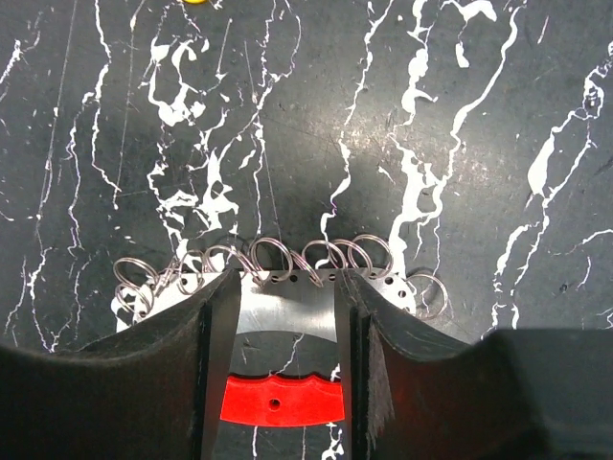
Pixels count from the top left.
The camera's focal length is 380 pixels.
point 299,365 or point 324,23 in front = Point 324,23
point 24,234 depth from viewpoint = 8 inches
estimated 3D distance, point 324,23 to point 427,282 = 5 inches
camera depth of point 427,282 = 7 inches
